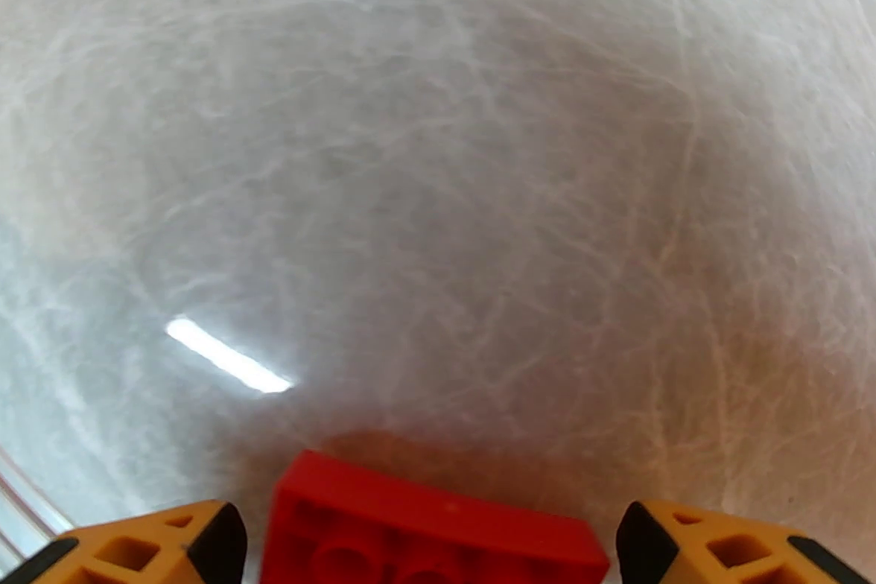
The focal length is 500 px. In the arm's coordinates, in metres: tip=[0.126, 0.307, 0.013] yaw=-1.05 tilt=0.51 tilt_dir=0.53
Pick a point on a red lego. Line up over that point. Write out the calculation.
Red lego: at (363, 546)
Going straight down, the gripper lands at: (431, 519)
Error right in the picture: about -0.012 m
Error up in the picture: about 0.000 m
Picture right, in the arm's axes = (cos(yaw), sin(yaw)) = (cos(-1.05), sin(-1.05)) = (0.498, -0.867)
Picture up, in the arm's axes = (-sin(yaw), cos(yaw)) = (0.867, 0.498)
Move = error right * picture right + error up * picture up = -0.012 * (0.498, -0.867) + 0.000 * (0.867, 0.498) = (-0.006, 0.010) m
New position = tip + move = (0.126, 0.307) + (-0.006, 0.010) = (0.120, 0.317) m
Distance to move = sqrt((-0.006)^2 + 0.010^2) = 0.012 m
Lined up before the move (within 0.02 m)? 0.012 < 0.02, so yes
